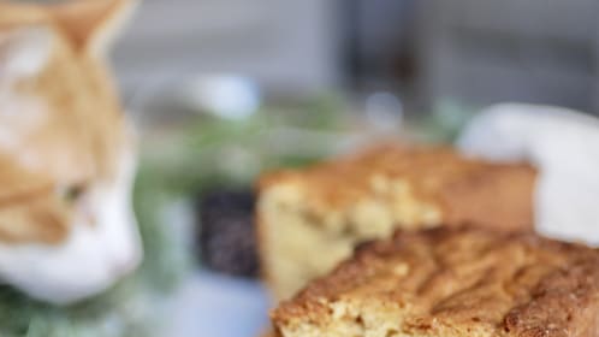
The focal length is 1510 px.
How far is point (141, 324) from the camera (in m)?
0.69
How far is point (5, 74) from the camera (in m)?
0.61
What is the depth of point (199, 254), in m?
0.78
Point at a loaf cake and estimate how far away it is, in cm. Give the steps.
Position in the image: (378, 206)
Edges: (258, 230), (534, 172)
Apparent size = sqrt((534 - 258)^2 + (230 - 172)^2) = 282 px
Real size ≈ 12.5 cm
Depth = focal length * real size / apparent size = 1510 * 12.5 / 282 = 66.9 cm
